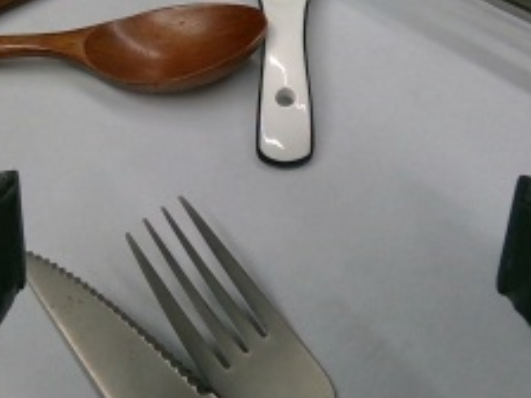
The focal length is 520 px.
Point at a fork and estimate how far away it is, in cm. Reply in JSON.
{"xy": [259, 368], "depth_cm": 12.1}
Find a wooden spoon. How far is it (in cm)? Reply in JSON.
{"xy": [169, 50], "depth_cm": 17.5}
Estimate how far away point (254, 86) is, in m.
0.177
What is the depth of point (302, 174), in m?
0.154
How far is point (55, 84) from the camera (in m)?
0.189
